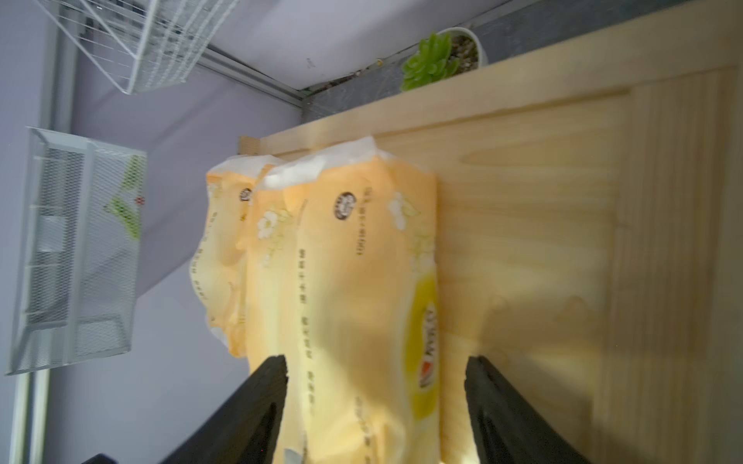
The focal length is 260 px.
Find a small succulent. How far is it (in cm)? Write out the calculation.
Position in the image: (429, 66)
Edges: (402, 68), (450, 51)
Span in pixels = sqrt((450 - 402)**2 + (68 - 51)**2) = 51 px
Physical span ~ 4.9 cm
Distance = focal length * physical span / span in pixels = 260 * 4.9 / 51 = 25.0 cm
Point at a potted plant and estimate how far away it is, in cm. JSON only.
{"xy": [450, 53], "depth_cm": 24.7}
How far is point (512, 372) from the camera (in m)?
0.092
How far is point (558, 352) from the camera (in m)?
0.083
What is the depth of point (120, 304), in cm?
34.6
